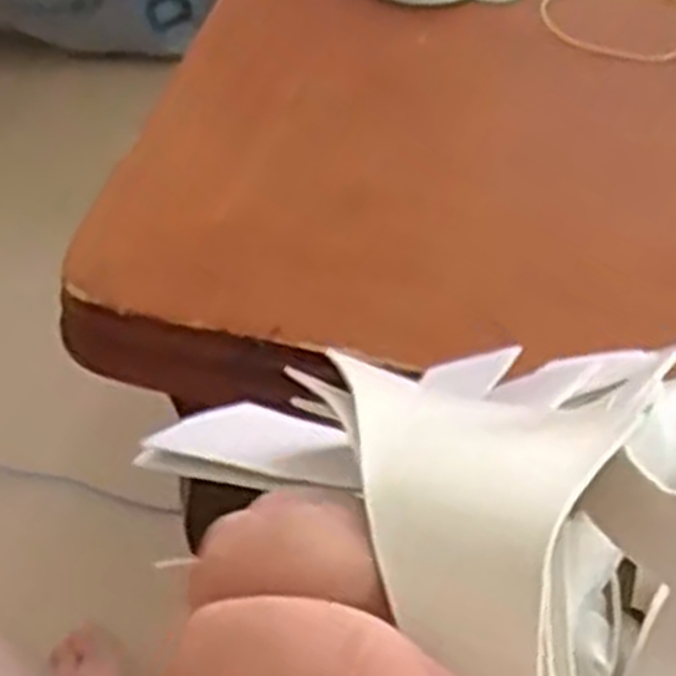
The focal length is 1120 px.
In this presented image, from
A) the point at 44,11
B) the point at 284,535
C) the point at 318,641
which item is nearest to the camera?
the point at 318,641

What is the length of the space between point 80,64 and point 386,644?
1.253 m

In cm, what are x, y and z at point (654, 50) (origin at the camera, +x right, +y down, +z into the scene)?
(17.7, -16.0, 61.5)

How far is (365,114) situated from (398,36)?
2.48 inches

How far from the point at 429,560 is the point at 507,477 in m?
0.020

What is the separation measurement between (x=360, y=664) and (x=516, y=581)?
3.1 cm

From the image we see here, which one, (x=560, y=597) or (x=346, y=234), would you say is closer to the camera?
(x=560, y=597)

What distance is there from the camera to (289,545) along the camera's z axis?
0.196 m

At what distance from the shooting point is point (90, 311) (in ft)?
1.840

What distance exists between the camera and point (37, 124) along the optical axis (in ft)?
4.553

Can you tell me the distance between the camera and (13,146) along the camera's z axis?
4.554ft

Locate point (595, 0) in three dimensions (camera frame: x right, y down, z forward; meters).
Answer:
(0.150, -0.196, 0.643)

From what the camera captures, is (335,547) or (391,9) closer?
(335,547)

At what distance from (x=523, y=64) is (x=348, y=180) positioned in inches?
5.03

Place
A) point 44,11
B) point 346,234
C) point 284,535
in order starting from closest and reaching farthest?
point 284,535, point 346,234, point 44,11

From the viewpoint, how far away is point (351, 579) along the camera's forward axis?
7.70 inches

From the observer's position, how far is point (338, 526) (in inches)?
7.87

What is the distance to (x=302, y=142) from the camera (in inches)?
23.25

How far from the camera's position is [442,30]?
0.639m

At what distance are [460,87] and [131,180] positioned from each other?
185mm

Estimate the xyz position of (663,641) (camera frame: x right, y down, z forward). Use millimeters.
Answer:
(60, 56, 202)

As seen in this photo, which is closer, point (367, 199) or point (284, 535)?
point (284, 535)

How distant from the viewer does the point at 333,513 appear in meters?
0.202
